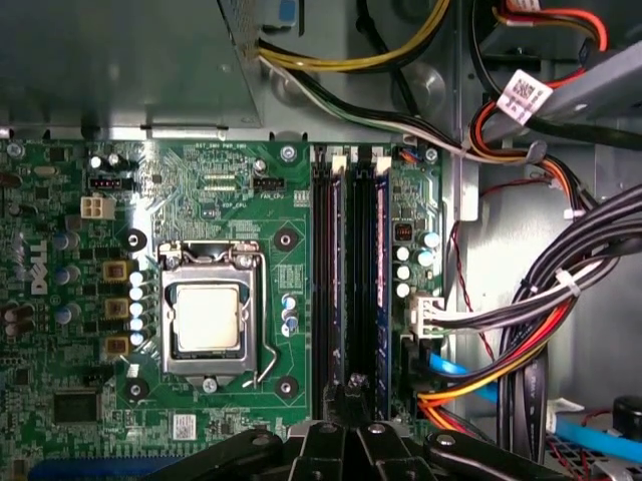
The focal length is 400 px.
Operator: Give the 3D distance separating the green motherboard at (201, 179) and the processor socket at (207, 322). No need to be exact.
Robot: 7cm
